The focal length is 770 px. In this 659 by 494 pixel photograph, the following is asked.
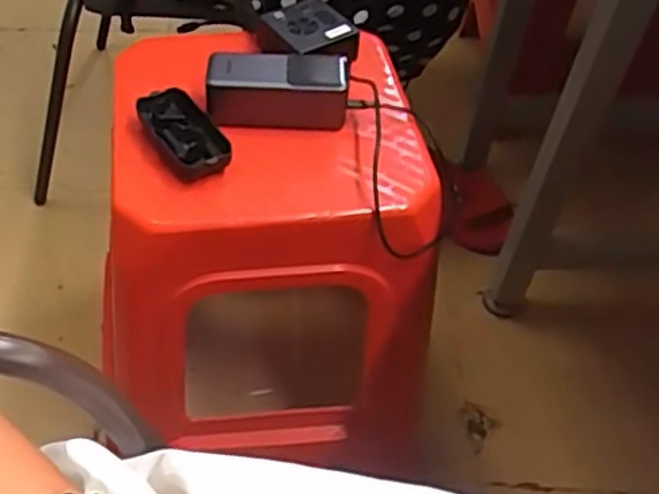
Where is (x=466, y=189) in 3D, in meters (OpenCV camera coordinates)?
(0.214, -0.095, 1.303)

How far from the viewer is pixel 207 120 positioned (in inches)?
27.57

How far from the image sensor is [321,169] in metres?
0.699

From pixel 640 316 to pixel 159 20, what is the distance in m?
0.848

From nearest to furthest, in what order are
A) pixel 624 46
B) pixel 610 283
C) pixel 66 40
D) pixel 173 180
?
1. pixel 173 180
2. pixel 624 46
3. pixel 66 40
4. pixel 610 283

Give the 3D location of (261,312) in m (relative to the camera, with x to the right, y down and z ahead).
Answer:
(-0.106, 0.096, 1.149)

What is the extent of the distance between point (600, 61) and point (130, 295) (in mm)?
562

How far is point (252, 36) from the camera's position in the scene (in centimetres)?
80.9

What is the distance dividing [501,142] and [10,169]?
90.2 centimetres

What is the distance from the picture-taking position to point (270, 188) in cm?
67.9

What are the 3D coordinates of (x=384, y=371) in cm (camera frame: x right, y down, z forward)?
(5.1, 12.5, 80.5)

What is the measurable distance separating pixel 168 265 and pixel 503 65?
2.838 ft

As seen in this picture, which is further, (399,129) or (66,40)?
(66,40)

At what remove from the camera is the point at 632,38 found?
34.00 inches

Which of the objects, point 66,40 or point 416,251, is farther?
point 66,40

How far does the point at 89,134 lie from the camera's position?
1.599 m

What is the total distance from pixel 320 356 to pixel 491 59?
59.0 cm

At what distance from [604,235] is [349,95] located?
737mm

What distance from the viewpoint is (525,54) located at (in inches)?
52.47

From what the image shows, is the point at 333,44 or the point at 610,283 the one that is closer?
the point at 333,44

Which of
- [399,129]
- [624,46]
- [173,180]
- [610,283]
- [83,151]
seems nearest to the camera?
[173,180]

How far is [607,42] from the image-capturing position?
0.859m

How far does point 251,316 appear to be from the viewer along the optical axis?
1.146m
